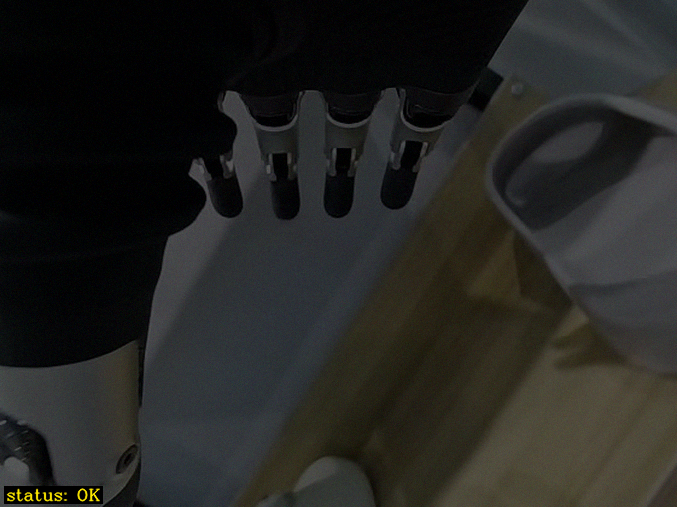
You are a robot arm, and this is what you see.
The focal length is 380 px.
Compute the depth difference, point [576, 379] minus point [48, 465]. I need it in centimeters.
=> ~12.1 cm
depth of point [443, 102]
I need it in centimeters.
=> ~10.6 cm
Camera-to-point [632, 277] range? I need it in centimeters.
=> ~16.9 cm
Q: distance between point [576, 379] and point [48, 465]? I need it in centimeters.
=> ~21.4 cm
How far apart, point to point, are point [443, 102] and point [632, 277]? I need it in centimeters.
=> ~12.6 cm
